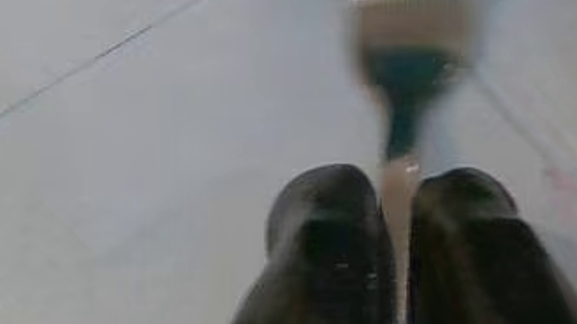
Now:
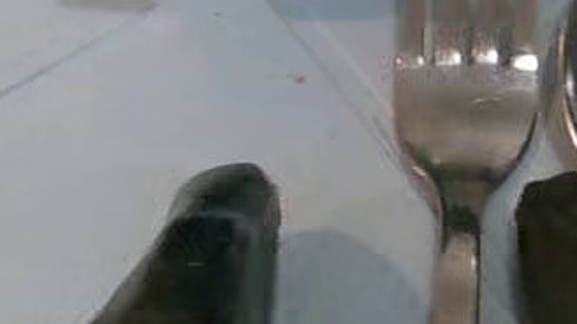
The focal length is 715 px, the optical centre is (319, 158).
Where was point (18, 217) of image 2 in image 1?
[132, 149]
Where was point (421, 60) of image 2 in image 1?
moved
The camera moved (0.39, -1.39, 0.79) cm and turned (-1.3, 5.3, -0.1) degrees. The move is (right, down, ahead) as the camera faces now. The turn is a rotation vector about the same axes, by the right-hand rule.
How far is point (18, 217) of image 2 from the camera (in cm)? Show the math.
In image 1: (132, 149)
Lens distortion: small
With the camera's turn undone = (132, 149) rotated by (1.3, -5.3, 0.1) degrees = (59, 132)
Parallax in y = 132 − 217 = -85 px
Pixels from centre = 132 − 158 = -26 px
Depth = (focal length × move down − pixels from centre × move ahead) / parallax = (715 × (-1.39) − (-26) × 0.79) / (-85) = (-993.85 − (-20.54)) / (-85) = -973.31 / (-85) = 11.5 cm
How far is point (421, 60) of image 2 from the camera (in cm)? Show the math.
In image 1: it moved, so can't triangulate
Estimated depth ≈ 12.0 cm
